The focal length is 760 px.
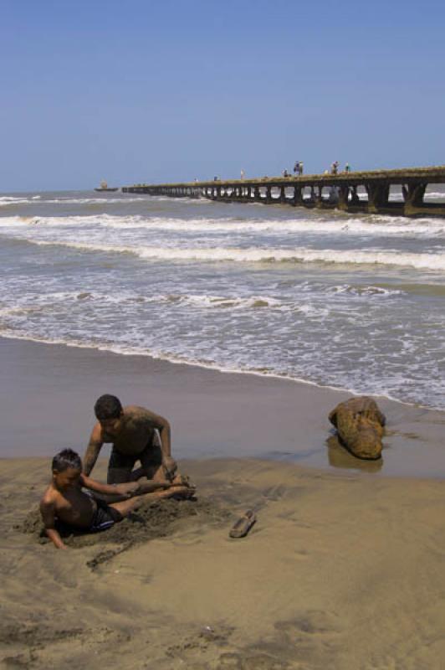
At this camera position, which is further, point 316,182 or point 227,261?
point 316,182

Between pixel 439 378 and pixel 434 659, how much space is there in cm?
462

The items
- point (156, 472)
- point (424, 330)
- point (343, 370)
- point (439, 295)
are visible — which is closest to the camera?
point (156, 472)

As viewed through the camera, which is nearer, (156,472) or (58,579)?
(58,579)

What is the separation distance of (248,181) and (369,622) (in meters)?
48.2

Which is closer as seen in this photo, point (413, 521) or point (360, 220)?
point (413, 521)

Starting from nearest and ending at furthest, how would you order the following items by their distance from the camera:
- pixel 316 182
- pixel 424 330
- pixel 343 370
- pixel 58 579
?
pixel 58 579
pixel 343 370
pixel 424 330
pixel 316 182

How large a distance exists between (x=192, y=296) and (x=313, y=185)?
97.9 feet

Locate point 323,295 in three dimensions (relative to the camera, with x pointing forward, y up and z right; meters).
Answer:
(12.83, 0.67, 1.70)

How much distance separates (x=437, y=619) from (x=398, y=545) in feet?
2.34

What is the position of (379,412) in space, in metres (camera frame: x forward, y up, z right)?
(5.77, -0.59, 1.19)

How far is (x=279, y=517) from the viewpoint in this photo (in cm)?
432

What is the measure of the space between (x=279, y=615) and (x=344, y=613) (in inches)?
10.8

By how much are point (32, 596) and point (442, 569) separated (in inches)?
75.4

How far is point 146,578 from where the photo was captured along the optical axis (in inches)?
143

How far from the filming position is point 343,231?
27.8m

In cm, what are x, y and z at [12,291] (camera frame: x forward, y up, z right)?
(1409, 81, -387)

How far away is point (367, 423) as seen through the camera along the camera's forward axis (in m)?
5.58

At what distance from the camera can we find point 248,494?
477 cm

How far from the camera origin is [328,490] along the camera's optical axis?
4.78 metres

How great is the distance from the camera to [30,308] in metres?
12.0

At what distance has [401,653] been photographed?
2.96 metres

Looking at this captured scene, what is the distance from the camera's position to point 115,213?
44.9m
